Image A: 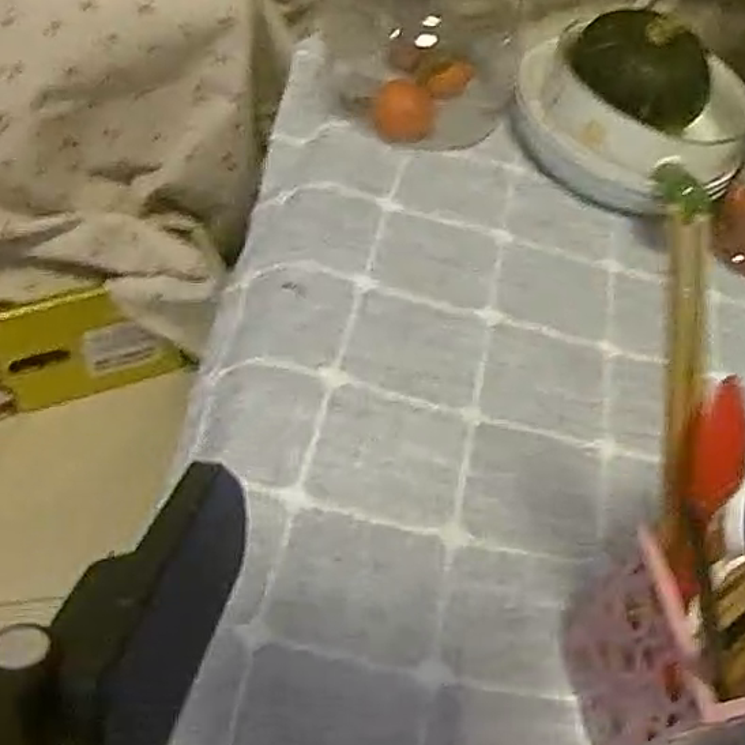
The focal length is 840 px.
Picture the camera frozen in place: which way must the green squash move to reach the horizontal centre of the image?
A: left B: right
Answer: A
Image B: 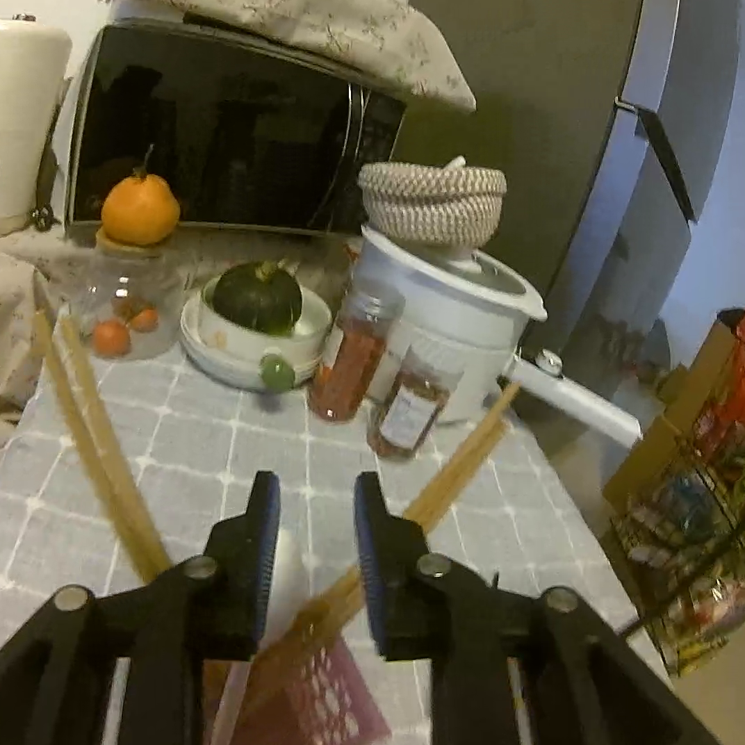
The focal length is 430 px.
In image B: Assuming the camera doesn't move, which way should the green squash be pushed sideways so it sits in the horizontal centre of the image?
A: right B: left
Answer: A
